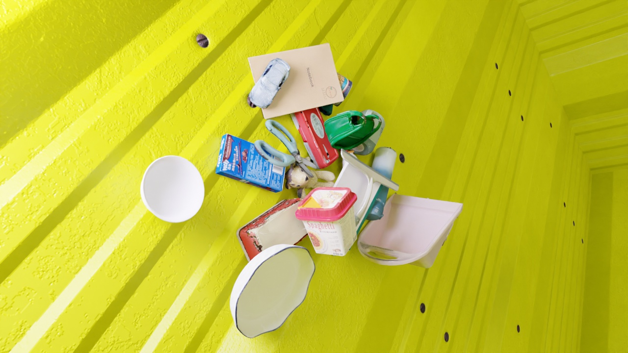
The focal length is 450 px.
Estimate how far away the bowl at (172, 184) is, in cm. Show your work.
Edges: (172, 155), (172, 222)
Actual span ≈ 12.1 cm
Span in the image = 222 - 155 = 67 px
Distance = focal length × actual span / span in the image = 450 × 12.1 / 67 = 81.3 cm
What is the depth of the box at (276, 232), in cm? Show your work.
Edges: (240, 244), (301, 221)
Actual span ≈ 14.1 cm
Span in the image = √((301 - 240)² + (244 - 221)²) = 65 px
Distance = focal length × actual span / span in the image = 450 × 14.1 / 65 = 97.6 cm
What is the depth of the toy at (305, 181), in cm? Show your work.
Edges: (285, 176), (332, 186)
Actual span ≈ 11.5 cm
Span in the image = √((332 - 285)² + (186 - 176)²) = 48 px
Distance = focal length × actual span / span in the image = 450 × 11.5 / 48 = 107.8 cm
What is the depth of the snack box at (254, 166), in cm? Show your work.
Edges: (219, 152), (284, 173)
Actual span ≈ 14.8 cm
Span in the image = √((284 - 219)² + (173 - 152)²) = 68 px
Distance = focal length × actual span / span in the image = 450 × 14.8 / 68 = 97.9 cm
